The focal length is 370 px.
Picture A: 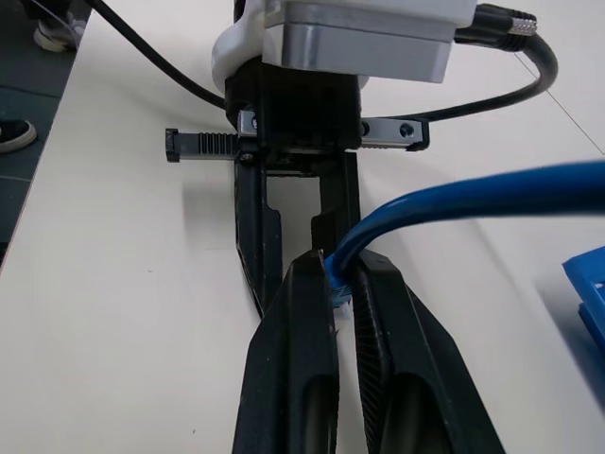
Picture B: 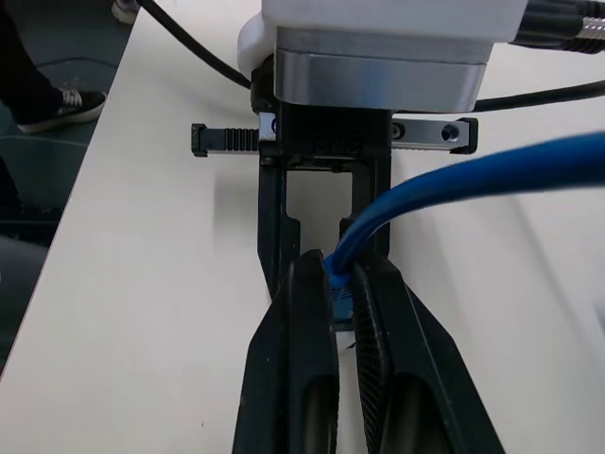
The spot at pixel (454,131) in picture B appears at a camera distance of 5.2 in.
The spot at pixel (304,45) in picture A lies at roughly 3.2 in from the camera.
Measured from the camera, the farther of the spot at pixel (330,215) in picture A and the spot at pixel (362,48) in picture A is the spot at pixel (330,215) in picture A.
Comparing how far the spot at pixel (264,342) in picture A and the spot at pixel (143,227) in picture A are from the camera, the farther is the spot at pixel (143,227) in picture A.
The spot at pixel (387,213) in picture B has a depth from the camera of 2.7 in.
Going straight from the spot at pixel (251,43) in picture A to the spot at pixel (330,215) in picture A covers 2.7 in.
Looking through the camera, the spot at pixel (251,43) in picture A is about 4.6 in away.
